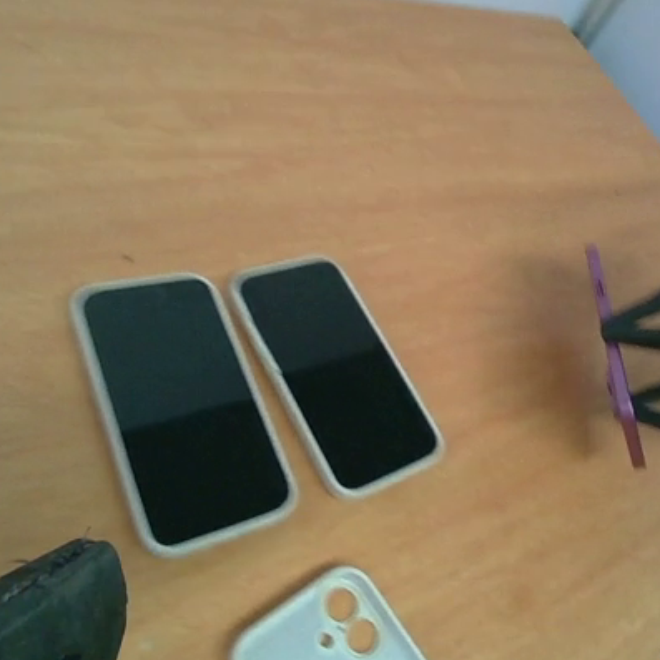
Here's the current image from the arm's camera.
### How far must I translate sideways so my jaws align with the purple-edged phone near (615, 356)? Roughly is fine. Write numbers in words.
eleven centimetres to the right

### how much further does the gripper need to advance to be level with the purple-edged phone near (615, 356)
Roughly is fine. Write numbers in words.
twenty-eight centimetres

